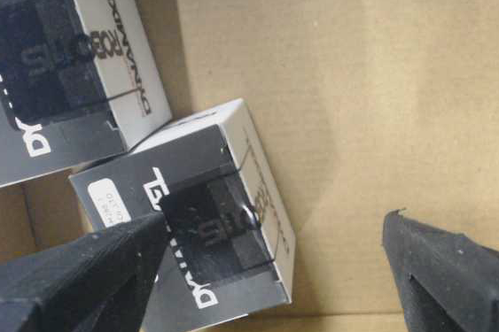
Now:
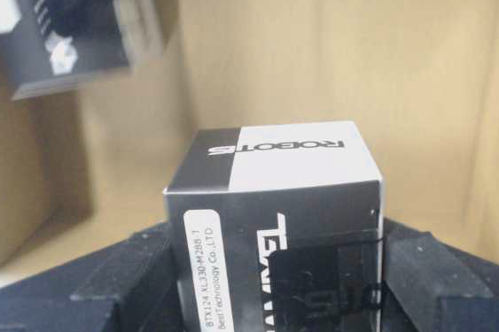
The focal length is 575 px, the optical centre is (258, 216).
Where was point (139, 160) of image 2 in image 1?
hidden
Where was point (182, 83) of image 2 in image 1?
hidden
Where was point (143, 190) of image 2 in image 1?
hidden
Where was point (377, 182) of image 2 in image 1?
moved
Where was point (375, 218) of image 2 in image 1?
moved
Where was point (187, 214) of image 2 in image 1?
moved
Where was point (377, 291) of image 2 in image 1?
moved
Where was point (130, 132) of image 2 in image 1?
hidden
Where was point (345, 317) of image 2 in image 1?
moved
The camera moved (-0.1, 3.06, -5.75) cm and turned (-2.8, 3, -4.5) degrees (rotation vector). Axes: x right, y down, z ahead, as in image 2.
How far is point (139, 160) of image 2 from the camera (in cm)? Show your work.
Same point in image 1: hidden, so can't triangulate
Depth by eye: about 28.5 cm
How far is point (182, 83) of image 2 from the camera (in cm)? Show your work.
Same point in image 1: hidden, so can't triangulate
Depth by eye: about 27.0 cm
